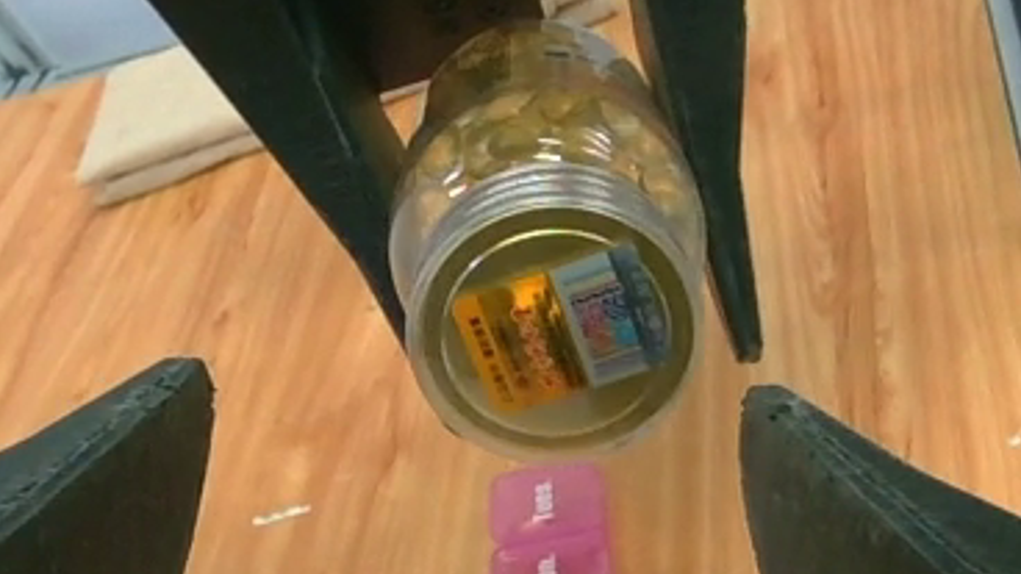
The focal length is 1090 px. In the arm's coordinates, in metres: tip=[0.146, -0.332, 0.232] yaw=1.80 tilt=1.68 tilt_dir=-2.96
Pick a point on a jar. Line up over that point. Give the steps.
Jar: pixel (550, 234)
Where the gripper would land: (472, 394)
Gap right in the image: about 0.019 m
Gap up in the image: about 0.008 m
Image right, in the arm's axes = (cos(yaw), sin(yaw)) = (cos(1.80), sin(1.80)) = (-0.227, 0.974)
Image up, in the arm's axes = (-sin(yaw), cos(yaw)) = (-0.974, -0.227)
Move = gap right * image right + gap up * image up = 0.019 * (-0.227, 0.974) + 0.008 * (-0.974, -0.227) = (-0.012, 0.017) m
New position = tip + move = (0.146, -0.332) + (-0.012, 0.017) = (0.134, -0.315) m
Distance to move = sqrt((-0.012)^2 + 0.017^2) = 0.021 m
Already lined up (within 0.02 m)? 0.021 >= 0.02, so no
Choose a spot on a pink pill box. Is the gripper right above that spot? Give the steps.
Pink pill box: pixel (536, 500)
Where the gripper would land: (472, 394)
Gap right in the image: about -0.064 m (measured in the arm's xy plane; from this camera angle, the point appears right of the landing spot)
Gap up in the image: about 0.119 m (measured in the arm's xy plane; from this camera angle, the point appears below the landing spot)
Image right, in the arm's axes = (cos(yaw), sin(yaw)) = (cos(1.80), sin(1.80)) = (-0.227, 0.974)
Image up, in the arm's axes = (-sin(yaw), cos(yaw)) = (-0.974, -0.227)
Move = gap right * image right + gap up * image up = -0.064 * (-0.227, 0.974) + 0.119 * (-0.974, -0.227) = (-0.101, -0.089) m
New position = tip + move = (0.146, -0.332) + (-0.101, -0.089) = (0.045, -0.421) m
Distance to move = sqrt((-0.101)^2 + (-0.089)^2) = 0.135 m
Lined up (within 0.02 m)? 0.135 >= 0.02, so no
